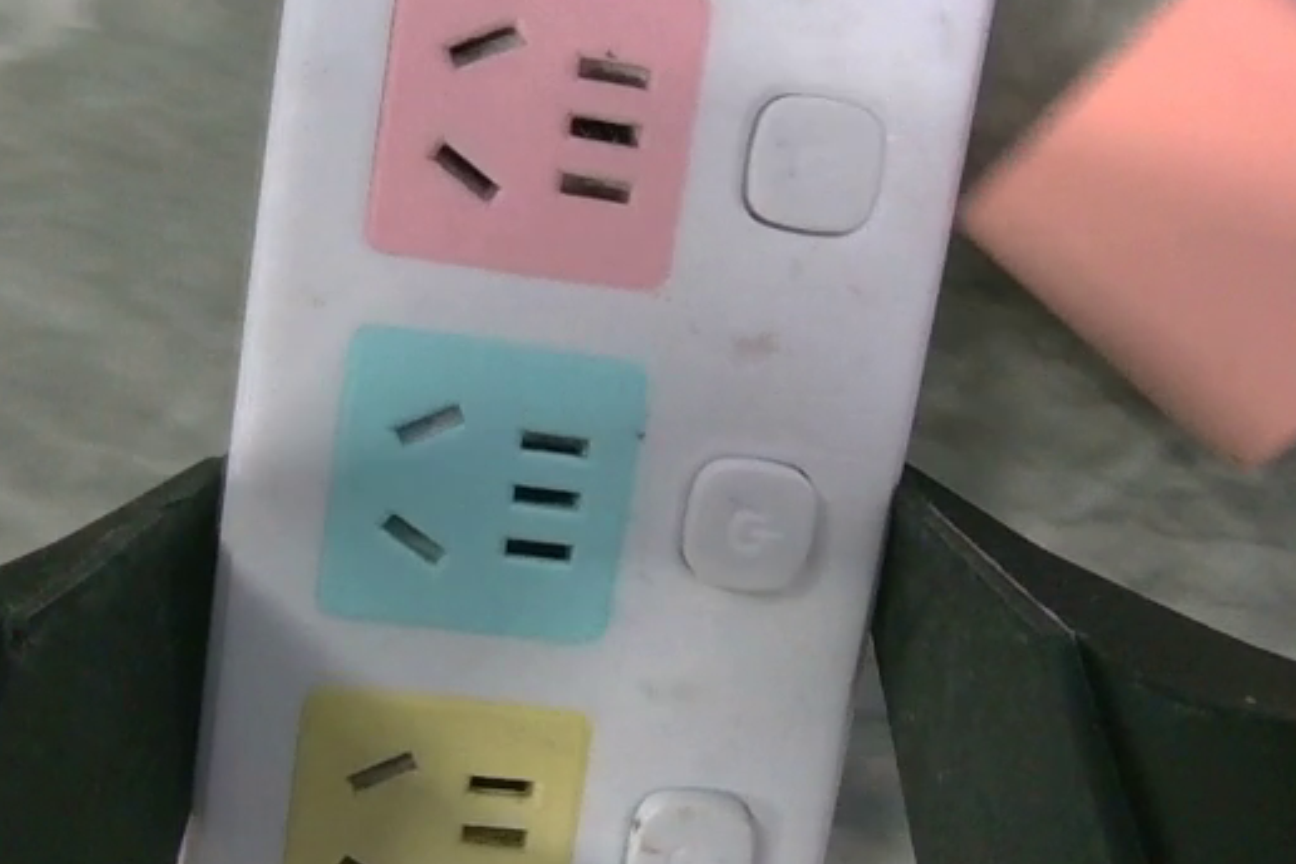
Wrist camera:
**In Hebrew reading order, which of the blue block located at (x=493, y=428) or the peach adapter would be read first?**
the peach adapter

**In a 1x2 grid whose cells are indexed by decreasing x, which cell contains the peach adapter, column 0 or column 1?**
column 0

